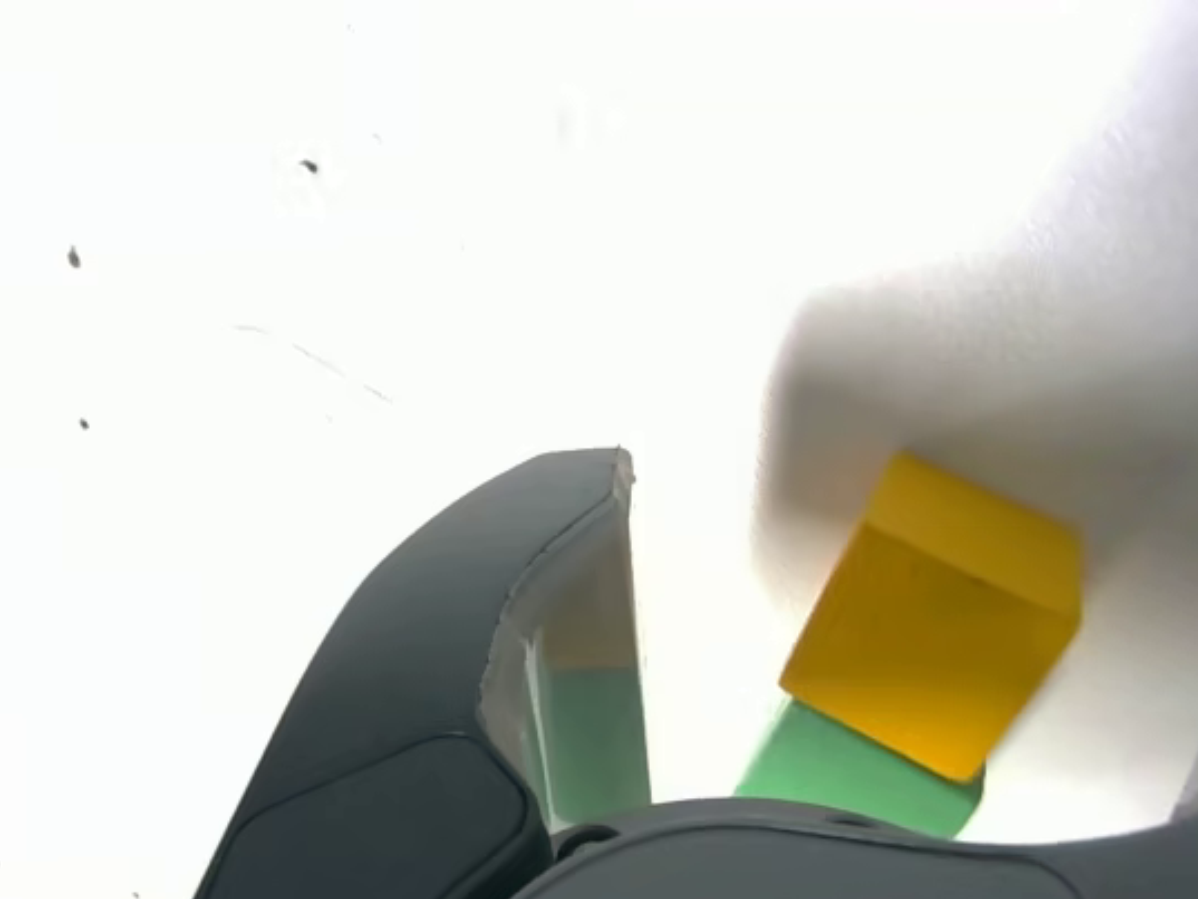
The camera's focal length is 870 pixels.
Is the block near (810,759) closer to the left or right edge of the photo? right
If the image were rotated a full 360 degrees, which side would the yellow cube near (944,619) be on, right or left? right
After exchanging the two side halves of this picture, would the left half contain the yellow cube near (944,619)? yes
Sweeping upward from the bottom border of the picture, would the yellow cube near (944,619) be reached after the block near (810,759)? yes
